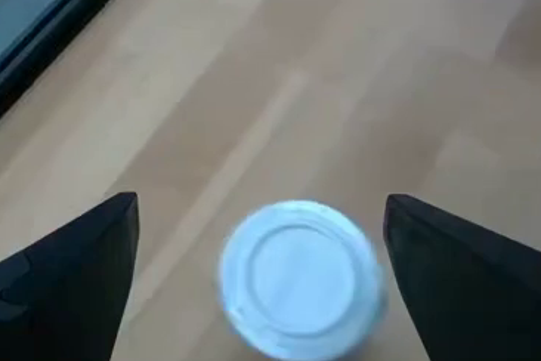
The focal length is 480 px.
Find the distance between the white-capped jar and the camera. I need it in inches. -> 5.2 inches
Before the grasp: does the white-capped jar fit within a 1 inch grip aperture? Reply YES or NO. -> NO
